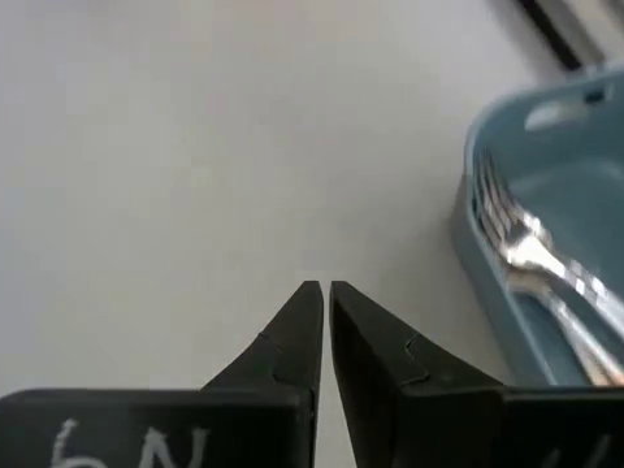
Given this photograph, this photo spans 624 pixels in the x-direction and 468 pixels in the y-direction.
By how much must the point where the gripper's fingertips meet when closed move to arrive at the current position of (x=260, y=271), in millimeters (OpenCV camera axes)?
(-35, 4, 132)

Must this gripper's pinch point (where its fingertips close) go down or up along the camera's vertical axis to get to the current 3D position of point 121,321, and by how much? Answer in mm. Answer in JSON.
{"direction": "down", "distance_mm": 32}

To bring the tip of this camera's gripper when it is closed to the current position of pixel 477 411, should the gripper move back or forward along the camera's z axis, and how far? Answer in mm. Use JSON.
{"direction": "back", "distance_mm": 67}

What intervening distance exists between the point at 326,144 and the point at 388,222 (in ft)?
0.211

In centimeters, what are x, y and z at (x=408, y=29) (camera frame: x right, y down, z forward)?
(7.0, -14.8, 30.5)

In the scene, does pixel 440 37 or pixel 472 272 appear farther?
pixel 440 37

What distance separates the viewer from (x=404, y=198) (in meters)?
0.258

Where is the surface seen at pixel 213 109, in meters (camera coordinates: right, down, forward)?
(-0.066, -0.084, 0.281)

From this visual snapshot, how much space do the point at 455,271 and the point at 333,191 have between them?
0.276 ft

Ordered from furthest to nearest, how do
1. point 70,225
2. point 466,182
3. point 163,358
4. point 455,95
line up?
1. point 455,95
2. point 70,225
3. point 163,358
4. point 466,182

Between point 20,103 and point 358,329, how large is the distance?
314mm

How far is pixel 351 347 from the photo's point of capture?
84 millimetres

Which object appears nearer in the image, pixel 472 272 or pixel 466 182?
pixel 466 182

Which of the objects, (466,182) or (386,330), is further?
(466,182)

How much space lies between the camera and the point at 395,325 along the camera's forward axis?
0.080 meters

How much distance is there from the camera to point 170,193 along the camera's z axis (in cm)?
25.9

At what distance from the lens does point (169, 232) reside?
9.83 inches

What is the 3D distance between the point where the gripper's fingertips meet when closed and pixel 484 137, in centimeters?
12.4

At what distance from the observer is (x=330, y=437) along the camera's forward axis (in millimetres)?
212

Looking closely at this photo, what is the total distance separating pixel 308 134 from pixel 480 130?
119 mm

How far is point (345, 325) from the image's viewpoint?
0.087 metres

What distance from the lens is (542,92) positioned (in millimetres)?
191

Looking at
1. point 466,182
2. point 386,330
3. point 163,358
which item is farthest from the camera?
point 163,358

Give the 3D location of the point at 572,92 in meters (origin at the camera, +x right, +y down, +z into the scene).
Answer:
(0.120, -0.065, 0.197)

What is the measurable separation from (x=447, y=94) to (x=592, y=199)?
108 mm

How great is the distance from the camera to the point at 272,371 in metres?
0.063

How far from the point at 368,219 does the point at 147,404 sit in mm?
226
